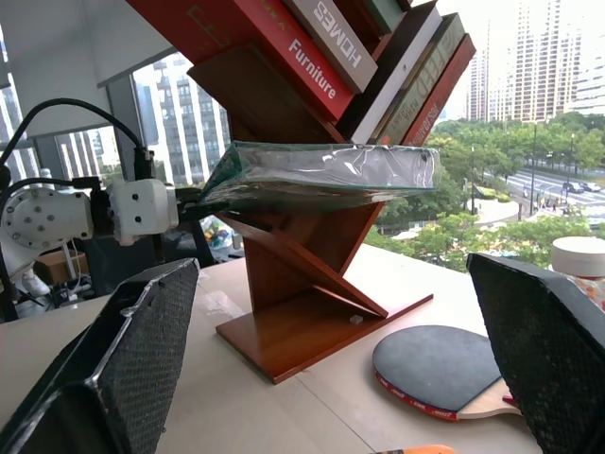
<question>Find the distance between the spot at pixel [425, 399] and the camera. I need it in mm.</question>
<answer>Approximately 340 mm.</answer>
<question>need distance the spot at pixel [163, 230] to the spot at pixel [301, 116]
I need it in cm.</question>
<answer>Approximately 16.9 cm.</answer>
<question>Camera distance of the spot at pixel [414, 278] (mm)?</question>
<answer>Approximately 635 mm.</answer>
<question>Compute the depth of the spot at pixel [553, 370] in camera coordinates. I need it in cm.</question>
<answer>Approximately 6.6 cm.</answer>
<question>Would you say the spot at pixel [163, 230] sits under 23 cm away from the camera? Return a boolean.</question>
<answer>False</answer>
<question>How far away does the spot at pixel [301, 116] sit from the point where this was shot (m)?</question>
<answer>Approximately 0.354 m.</answer>
